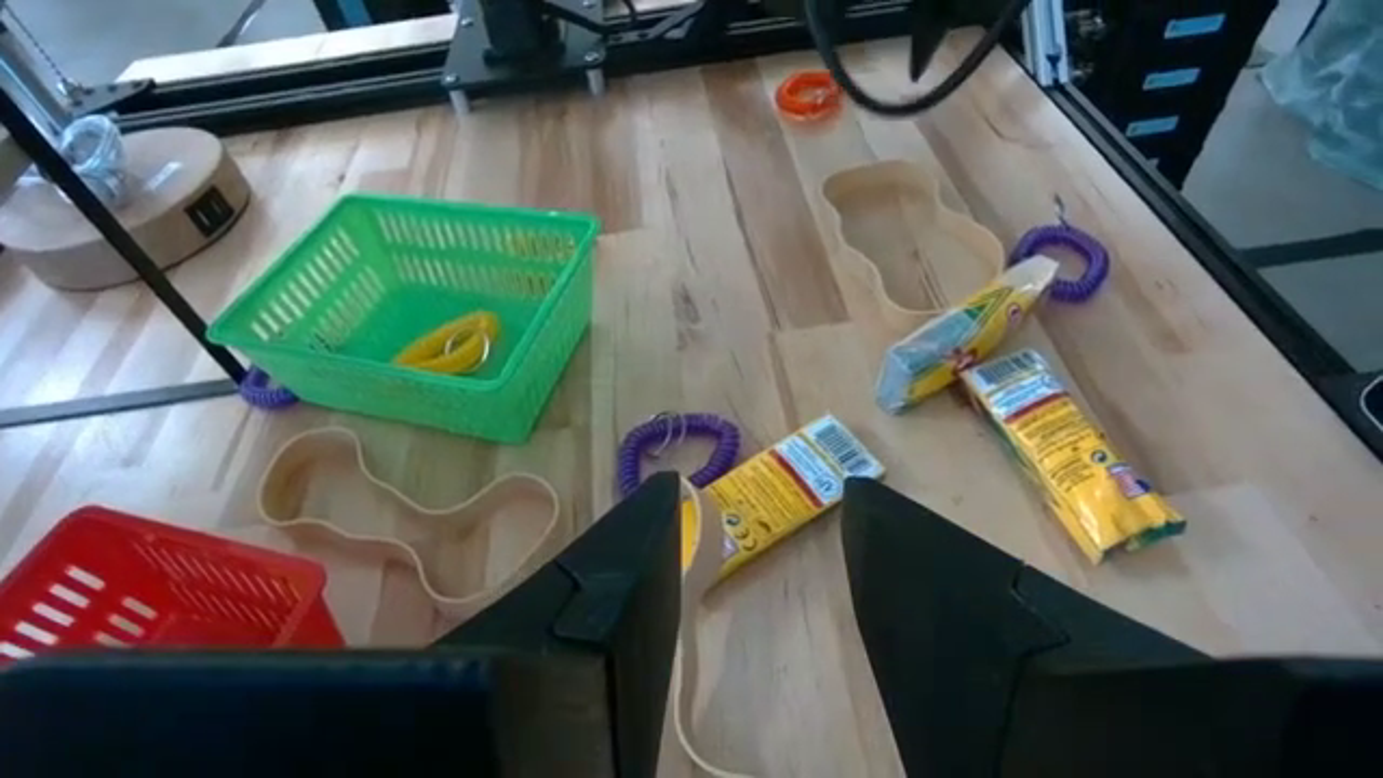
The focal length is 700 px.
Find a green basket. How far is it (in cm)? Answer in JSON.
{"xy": [368, 282], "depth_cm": 38.6}
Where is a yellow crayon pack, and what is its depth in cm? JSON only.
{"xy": [791, 487], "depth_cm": 27.9}
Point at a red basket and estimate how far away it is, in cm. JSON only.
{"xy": [152, 595], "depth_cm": 26.9}
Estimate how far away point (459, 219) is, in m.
0.360
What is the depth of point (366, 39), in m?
0.622
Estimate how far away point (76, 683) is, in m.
0.035
